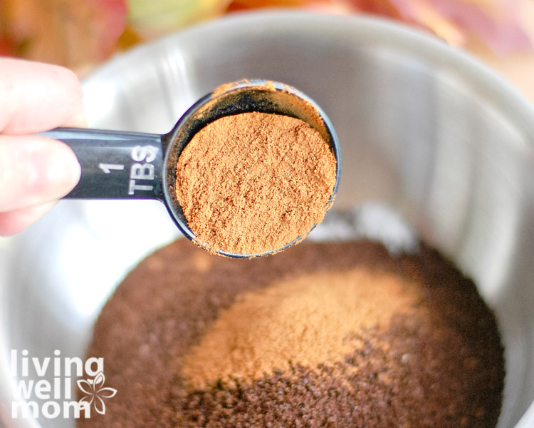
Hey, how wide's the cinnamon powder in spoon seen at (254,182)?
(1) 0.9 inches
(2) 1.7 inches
2
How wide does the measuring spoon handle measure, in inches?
0.7 inches
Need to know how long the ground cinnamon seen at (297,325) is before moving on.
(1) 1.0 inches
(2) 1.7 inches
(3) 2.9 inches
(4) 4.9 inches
3
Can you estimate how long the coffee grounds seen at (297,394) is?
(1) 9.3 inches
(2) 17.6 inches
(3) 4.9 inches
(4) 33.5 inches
3
